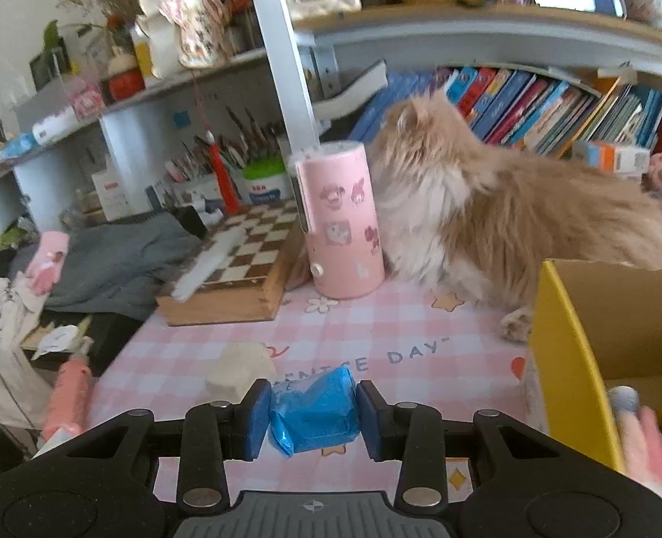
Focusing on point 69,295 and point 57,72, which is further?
point 57,72

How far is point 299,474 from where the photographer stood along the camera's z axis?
237 mm

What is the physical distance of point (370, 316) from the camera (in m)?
0.384

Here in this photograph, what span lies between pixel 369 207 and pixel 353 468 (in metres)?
0.251

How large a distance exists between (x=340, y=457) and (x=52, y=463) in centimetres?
22.7

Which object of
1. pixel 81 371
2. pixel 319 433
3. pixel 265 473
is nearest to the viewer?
pixel 319 433

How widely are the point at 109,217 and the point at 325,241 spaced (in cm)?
63.9

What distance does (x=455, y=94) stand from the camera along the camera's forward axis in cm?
51.0

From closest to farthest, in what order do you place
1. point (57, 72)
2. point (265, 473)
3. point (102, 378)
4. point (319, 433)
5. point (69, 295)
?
point (319, 433) < point (265, 473) < point (102, 378) < point (69, 295) < point (57, 72)

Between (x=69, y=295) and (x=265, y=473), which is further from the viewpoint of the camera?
(x=69, y=295)

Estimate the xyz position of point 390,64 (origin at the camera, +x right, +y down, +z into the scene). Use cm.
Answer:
(11.8, -39.4, 64.0)

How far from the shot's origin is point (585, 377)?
0.449ft

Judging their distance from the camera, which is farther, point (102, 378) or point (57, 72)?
point (57, 72)

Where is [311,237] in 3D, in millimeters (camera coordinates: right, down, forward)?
(-21, -33, 393)

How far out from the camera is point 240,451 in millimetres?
84

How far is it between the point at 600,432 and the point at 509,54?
68.1 cm

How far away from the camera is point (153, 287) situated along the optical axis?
486 mm

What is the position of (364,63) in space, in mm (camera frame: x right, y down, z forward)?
(70, -407, 660)

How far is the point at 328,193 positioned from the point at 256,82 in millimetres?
527

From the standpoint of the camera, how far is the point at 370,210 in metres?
0.386

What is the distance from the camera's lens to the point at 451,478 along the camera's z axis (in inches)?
8.36

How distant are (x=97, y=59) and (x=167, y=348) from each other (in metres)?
0.796

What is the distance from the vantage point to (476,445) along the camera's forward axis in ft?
0.245
